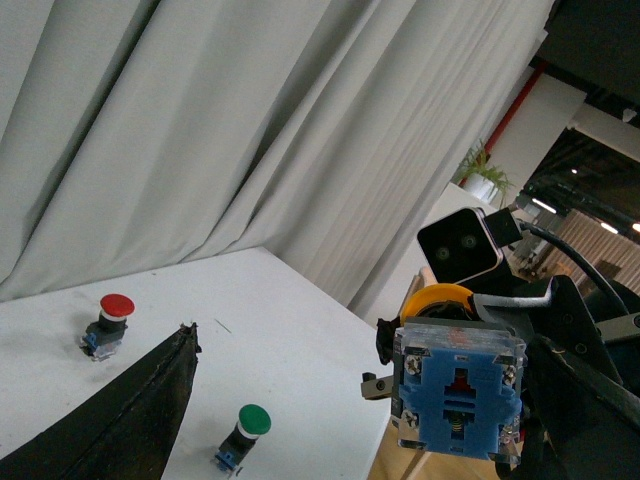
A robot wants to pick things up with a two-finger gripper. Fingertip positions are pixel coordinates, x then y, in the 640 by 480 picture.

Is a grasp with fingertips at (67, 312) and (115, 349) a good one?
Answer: No

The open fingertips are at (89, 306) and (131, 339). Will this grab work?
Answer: Yes

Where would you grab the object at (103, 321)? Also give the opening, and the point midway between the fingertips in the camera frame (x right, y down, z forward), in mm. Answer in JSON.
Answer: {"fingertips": [[83, 314], [134, 330]], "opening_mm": 60, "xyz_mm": [-255, 93, 479]}

